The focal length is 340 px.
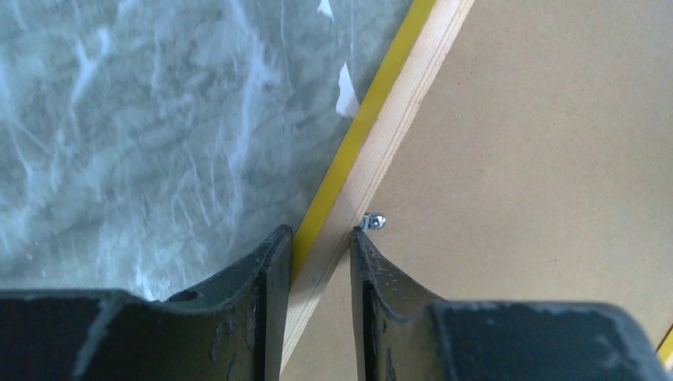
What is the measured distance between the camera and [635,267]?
0.688 ft

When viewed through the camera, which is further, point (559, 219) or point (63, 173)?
point (559, 219)

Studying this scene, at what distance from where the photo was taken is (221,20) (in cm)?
12.2

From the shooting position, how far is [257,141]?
0.138 m

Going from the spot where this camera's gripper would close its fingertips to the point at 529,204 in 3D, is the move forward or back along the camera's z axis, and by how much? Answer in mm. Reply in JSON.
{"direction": "forward", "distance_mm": 26}

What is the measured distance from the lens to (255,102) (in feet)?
0.439

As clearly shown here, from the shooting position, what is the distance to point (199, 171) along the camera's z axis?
134mm

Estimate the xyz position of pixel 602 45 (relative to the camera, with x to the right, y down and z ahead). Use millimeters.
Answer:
(129, -71, 164)

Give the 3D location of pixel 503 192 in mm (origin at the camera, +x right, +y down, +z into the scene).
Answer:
(83, 0, 169)

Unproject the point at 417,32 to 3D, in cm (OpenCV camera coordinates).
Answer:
(3.2, -6.3, 13.4)

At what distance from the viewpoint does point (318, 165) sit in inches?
5.88

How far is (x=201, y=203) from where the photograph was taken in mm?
137

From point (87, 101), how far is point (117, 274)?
0.066 meters

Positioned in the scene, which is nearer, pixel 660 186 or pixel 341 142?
pixel 341 142

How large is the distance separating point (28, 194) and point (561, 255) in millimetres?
248

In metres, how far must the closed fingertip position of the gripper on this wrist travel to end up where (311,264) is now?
0.014

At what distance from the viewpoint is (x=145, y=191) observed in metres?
0.129

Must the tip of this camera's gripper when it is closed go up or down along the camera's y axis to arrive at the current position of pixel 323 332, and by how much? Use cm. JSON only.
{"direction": "down", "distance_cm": 5.0}

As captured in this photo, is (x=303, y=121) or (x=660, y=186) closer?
(x=303, y=121)

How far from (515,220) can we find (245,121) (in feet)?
0.464

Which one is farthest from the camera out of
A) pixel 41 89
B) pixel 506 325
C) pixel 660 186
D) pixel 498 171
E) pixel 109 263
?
pixel 660 186

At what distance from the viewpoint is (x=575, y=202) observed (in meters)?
0.182

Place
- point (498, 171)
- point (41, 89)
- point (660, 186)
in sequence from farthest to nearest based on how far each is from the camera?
1. point (660, 186)
2. point (498, 171)
3. point (41, 89)

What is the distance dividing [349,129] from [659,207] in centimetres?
19.3

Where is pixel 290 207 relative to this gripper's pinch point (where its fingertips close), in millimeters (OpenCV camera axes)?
(-14, -11, 1)

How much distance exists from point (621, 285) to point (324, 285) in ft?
0.634

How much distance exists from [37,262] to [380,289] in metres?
0.127
